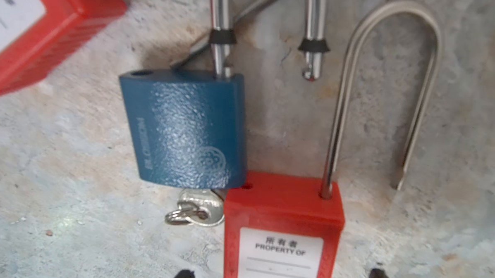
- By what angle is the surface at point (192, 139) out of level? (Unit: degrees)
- around 3 deg
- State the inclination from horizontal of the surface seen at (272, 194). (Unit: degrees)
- around 88 deg
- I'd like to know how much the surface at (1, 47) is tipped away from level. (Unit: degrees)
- around 3 deg
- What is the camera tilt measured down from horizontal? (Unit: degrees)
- around 61 deg
